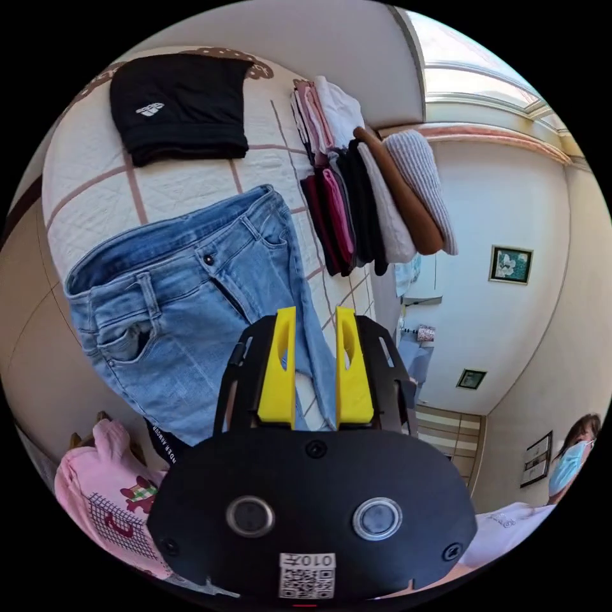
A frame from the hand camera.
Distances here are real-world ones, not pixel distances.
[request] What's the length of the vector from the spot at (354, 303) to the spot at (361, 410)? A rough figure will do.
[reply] approximately 842 mm
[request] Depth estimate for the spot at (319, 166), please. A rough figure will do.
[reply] approximately 488 mm
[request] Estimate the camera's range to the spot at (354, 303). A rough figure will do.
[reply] approximately 874 mm
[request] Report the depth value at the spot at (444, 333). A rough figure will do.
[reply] approximately 2591 mm
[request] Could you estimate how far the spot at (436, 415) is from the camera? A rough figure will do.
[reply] approximately 3579 mm
